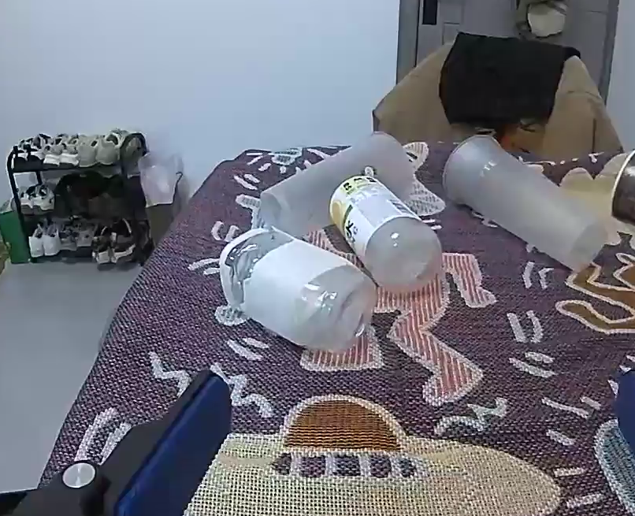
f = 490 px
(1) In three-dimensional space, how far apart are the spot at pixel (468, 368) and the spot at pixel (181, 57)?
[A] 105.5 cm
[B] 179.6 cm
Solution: B
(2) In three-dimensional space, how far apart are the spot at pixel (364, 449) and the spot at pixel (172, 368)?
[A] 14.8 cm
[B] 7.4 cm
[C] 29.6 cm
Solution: A
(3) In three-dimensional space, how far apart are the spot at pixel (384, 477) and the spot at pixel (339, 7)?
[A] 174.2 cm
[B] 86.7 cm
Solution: A
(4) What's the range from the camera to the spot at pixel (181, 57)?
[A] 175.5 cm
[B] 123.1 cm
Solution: A
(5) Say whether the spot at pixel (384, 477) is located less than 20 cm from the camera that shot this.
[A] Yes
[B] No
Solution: B
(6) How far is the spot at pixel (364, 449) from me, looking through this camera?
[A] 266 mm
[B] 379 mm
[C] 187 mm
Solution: A
